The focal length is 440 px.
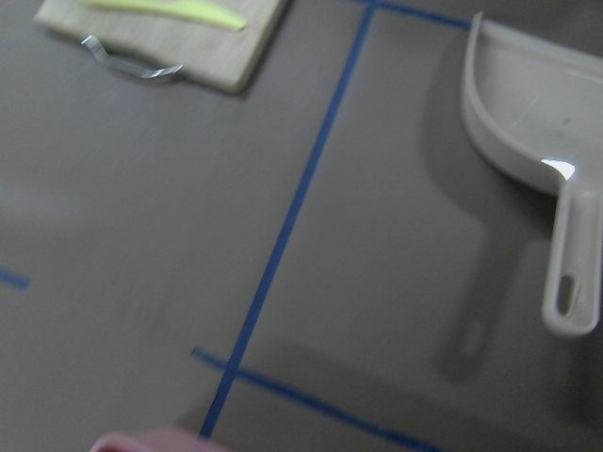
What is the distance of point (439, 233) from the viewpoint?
1.260 ft

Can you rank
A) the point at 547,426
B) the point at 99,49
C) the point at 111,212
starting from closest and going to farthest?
the point at 547,426 → the point at 111,212 → the point at 99,49

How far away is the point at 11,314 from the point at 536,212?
0.473 m

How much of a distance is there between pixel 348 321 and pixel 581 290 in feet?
0.606

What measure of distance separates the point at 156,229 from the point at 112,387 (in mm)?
140

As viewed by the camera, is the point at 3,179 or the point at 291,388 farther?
the point at 3,179

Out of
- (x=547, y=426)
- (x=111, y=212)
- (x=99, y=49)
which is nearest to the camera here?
(x=547, y=426)

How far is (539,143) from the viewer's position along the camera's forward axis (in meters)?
0.398

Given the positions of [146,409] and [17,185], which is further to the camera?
[17,185]

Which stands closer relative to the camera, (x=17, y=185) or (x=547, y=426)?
(x=547, y=426)

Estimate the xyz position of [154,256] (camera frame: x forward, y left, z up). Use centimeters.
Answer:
(39.6, 13.4, -2.5)

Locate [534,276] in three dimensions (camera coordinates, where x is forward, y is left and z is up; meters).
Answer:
(0.368, -0.196, -0.040)

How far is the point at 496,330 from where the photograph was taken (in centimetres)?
35.9

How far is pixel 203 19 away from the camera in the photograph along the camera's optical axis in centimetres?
44.7

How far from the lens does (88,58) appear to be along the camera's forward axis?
0.457 m

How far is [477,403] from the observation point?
0.346 meters

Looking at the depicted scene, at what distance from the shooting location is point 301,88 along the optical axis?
43.3 cm

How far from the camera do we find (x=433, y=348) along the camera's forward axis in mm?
359

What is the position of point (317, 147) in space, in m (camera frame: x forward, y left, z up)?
(0.415, -0.014, 0.077)

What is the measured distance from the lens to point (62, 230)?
40.9 cm

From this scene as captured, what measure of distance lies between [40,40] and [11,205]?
18.5cm

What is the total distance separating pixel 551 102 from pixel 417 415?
1.013 ft

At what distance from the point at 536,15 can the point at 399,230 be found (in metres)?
0.265
